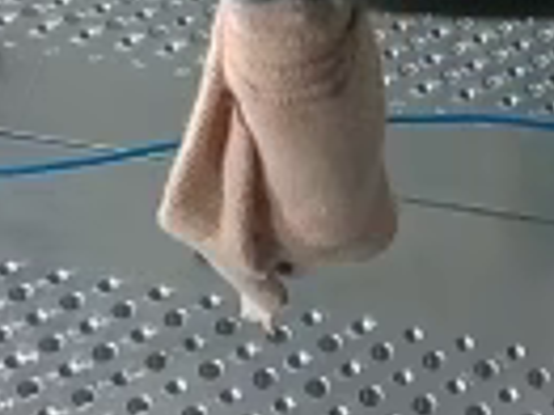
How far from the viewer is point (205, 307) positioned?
507 millimetres

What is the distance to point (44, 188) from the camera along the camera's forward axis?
55.3cm

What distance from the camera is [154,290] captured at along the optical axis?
51.4cm

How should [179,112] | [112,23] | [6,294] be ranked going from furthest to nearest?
1. [112,23]
2. [179,112]
3. [6,294]

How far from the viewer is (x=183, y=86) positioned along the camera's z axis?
1.938 ft

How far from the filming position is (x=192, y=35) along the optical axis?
615mm

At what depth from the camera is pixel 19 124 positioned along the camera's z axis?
1.894ft

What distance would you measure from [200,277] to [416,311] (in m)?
0.085

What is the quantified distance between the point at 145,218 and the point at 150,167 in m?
0.028

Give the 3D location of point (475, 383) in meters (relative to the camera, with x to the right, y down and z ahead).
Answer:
(0.073, 0.065, 0.476)

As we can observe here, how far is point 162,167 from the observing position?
557mm

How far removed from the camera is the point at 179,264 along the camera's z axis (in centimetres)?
52.1

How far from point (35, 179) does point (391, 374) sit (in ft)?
0.577

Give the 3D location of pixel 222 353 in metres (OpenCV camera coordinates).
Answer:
(-0.020, 0.054, 0.491)

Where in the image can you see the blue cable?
[547,124]

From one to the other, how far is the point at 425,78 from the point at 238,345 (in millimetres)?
169

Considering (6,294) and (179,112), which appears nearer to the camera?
(6,294)
